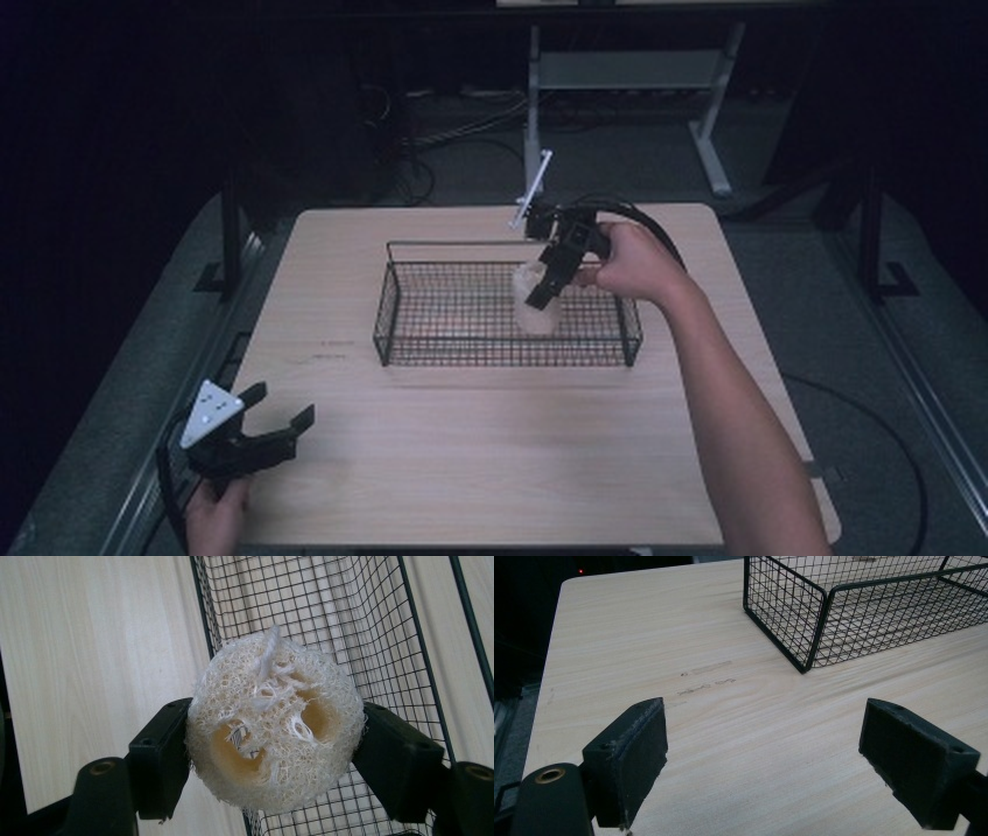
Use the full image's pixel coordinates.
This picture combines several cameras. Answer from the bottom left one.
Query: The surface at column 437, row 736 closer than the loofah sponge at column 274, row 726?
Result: no
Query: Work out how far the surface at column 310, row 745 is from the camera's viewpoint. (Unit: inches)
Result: 2.8 inches
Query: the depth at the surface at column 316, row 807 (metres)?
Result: 0.249 metres
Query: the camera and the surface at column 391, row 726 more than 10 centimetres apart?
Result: no
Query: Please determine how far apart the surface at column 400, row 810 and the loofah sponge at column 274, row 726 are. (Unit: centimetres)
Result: 4.2 centimetres
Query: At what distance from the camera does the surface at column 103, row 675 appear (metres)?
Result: 0.268 metres
